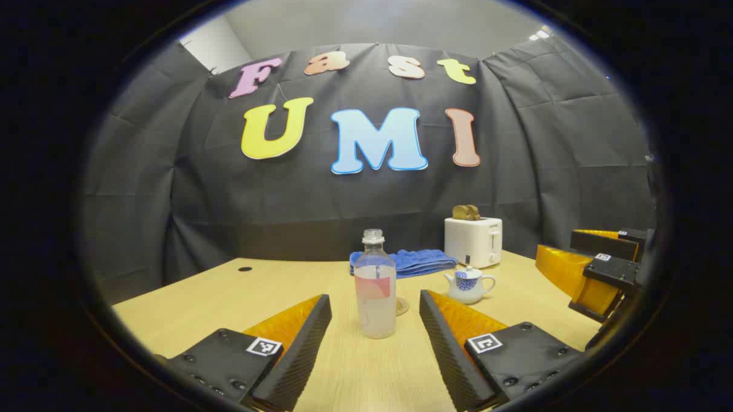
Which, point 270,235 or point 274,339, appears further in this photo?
point 270,235

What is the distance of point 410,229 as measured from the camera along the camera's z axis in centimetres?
71.2

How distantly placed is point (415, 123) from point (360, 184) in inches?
14.98

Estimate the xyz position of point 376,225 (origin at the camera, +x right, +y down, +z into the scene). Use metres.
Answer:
(0.036, 0.083, 0.710)

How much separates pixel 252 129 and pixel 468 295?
104.4 cm

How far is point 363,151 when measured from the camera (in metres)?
0.715

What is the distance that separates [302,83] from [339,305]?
105.6 centimetres

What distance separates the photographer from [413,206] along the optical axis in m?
0.713

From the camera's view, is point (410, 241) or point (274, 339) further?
point (410, 241)

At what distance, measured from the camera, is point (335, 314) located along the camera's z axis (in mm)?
338

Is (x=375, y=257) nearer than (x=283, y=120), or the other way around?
(x=375, y=257)

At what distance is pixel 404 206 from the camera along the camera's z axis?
0.713m

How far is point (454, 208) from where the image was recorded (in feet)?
2.118

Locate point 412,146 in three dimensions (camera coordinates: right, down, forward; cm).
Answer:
(18.1, -27.0, 71.9)

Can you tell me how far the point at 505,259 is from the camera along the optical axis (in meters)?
0.543

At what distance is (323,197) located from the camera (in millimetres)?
713

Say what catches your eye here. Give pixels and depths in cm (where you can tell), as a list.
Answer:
- round coaster (402, 305): 35.8 cm
- small white-and-blue teapot (469, 285): 32.3 cm
- clear uncapped water bottle (375, 286)
- folded blue towel (405, 262): 58.0 cm
- white toaster (473, 240): 51.9 cm
- wooden table (222, 292): 38.0 cm
